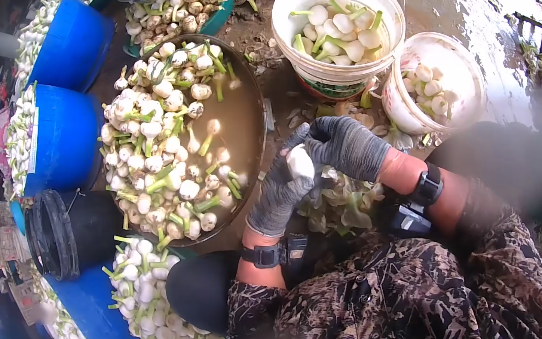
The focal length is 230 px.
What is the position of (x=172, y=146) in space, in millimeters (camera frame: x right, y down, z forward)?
(-267, -63, 579)

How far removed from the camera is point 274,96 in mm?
736

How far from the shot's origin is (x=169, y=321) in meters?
0.559

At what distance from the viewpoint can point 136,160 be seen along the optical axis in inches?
20.93

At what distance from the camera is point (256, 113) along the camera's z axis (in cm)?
56.2

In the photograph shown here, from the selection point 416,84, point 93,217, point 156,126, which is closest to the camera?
point 156,126

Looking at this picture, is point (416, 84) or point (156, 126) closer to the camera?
point (156, 126)

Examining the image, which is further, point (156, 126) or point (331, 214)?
point (331, 214)

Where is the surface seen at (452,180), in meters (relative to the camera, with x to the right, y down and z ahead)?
(0.228, 0.012, 0.225)

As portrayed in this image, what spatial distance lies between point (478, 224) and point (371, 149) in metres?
0.185

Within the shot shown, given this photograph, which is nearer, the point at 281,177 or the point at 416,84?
the point at 281,177

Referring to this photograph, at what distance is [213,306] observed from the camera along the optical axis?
35.2cm

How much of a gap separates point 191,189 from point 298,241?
1.184ft

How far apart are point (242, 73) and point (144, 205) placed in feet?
1.442

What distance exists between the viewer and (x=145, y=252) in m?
0.615

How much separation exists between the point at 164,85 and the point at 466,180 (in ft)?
2.124

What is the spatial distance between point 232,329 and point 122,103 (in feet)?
1.760

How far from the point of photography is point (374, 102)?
663 mm

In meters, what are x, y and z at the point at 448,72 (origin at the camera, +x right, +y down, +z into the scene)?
(0.488, -0.282, 0.458)

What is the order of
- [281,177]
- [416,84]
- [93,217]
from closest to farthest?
1. [281,177]
2. [416,84]
3. [93,217]

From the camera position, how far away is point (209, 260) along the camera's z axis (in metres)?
0.398

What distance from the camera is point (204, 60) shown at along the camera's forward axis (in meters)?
0.539

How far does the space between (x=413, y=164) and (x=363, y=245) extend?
17.2 centimetres
